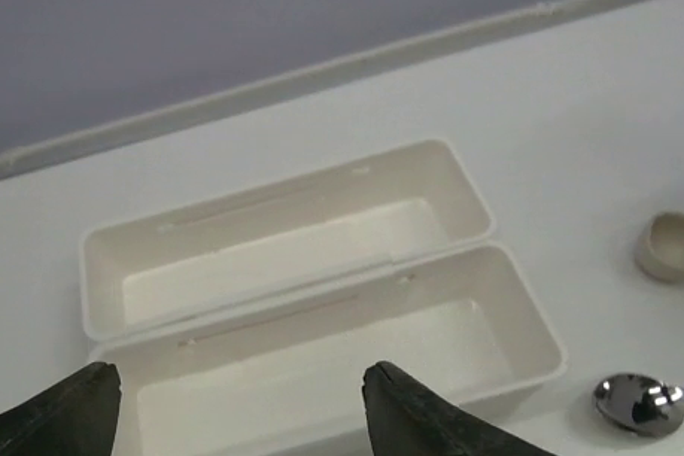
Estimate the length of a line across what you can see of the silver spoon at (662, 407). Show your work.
True size ≈ 3.1 cm
Endpoints: (660, 435), (664, 383)
Size in pixels = √((664 − 660)² + (435 − 383)²) = 52 px
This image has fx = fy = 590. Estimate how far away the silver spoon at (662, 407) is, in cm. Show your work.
Depth = focal length × true size ÷ size in pixels = 590 × 3.1 ÷ 52 = 35.2 cm
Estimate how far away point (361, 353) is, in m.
0.40
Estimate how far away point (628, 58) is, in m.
0.51
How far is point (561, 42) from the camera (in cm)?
52.7
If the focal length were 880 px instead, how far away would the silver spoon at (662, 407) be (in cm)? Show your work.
Depth = focal length × true size ÷ size in pixels = 880 × 3.1 ÷ 52 = 52.5 cm
